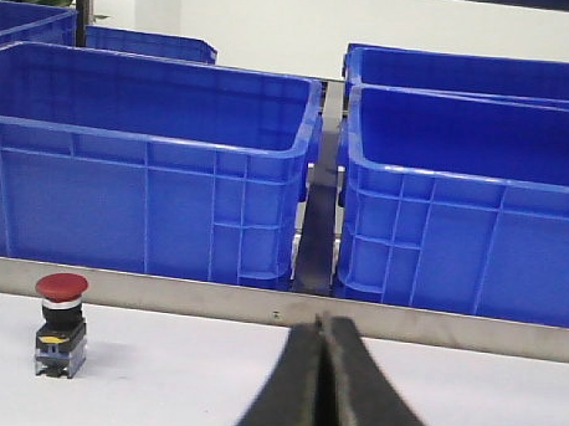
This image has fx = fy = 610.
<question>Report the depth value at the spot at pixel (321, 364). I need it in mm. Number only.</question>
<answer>95</answer>
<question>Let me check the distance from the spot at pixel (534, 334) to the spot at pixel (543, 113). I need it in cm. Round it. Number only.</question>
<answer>34</answer>
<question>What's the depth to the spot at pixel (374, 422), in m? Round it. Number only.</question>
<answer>0.08</answer>
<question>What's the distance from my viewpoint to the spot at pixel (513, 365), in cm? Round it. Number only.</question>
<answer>58</answer>
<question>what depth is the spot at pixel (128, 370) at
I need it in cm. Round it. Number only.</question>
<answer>52</answer>
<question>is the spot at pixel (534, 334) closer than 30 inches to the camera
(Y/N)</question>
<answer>Y.</answer>
